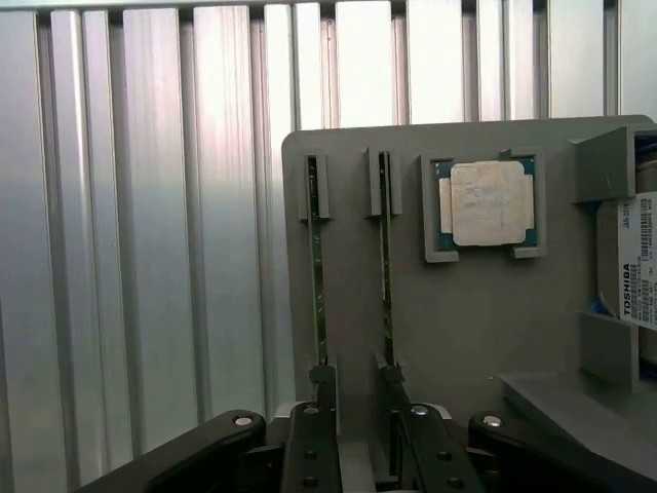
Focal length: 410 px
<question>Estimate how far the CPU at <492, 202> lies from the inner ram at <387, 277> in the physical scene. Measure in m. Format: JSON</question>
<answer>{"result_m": 0.067}</answer>
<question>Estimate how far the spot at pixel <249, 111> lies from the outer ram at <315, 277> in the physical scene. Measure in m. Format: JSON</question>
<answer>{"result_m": 0.102}</answer>
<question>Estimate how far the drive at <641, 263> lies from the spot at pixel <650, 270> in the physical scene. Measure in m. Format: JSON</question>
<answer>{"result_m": 0.006}</answer>
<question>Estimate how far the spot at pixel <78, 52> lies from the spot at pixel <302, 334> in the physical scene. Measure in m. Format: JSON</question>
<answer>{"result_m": 0.202}</answer>
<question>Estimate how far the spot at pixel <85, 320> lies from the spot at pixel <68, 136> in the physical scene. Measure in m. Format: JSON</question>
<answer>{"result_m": 0.105}</answer>
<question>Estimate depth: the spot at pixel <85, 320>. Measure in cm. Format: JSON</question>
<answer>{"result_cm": 23.0}</answer>
